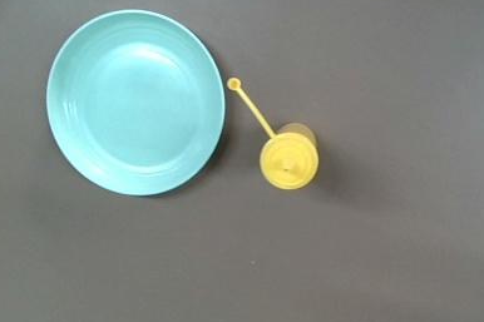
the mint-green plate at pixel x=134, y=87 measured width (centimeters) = 19.6
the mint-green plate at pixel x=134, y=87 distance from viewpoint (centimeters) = 53.8
